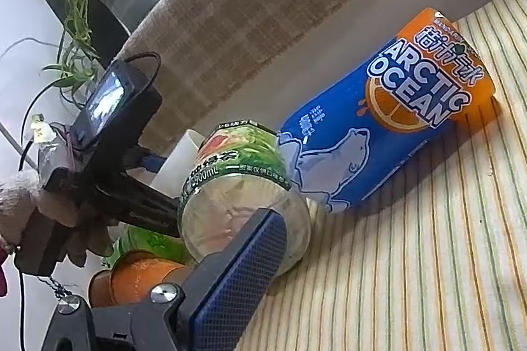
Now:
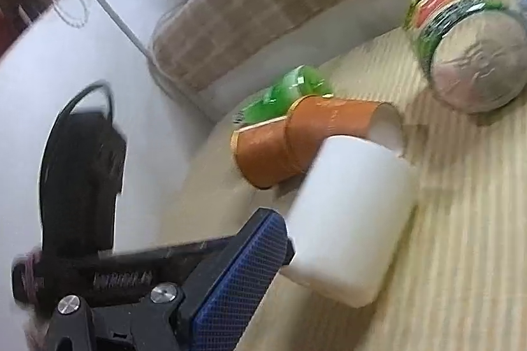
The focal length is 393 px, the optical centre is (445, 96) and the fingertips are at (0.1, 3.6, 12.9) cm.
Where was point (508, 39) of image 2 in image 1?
[264, 202]
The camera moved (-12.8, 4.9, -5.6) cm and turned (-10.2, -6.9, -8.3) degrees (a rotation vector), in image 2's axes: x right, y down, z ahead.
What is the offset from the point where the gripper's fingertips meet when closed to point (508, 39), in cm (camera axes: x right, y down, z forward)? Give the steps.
Same point in image 1: (264, 202)
Lens distortion: too large to triangulate
Depth ≈ 27.1 cm
Right of the camera = (x - centre x) * depth / focal length = (508 - 445) * 27.1 / 393 = 4.3 cm
Down from the camera = (y - centre y) * depth / focal length = (39 - 96) * 27.1 / 393 = -3.9 cm
From the fingertips = (right, down, depth) - fingertips = (4.3, -3.9, 27.1) - (0.1, 3.6, 12.9) = (4.2, -7.5, 14.2) cm
Would the fingertips close on that exact spot? no
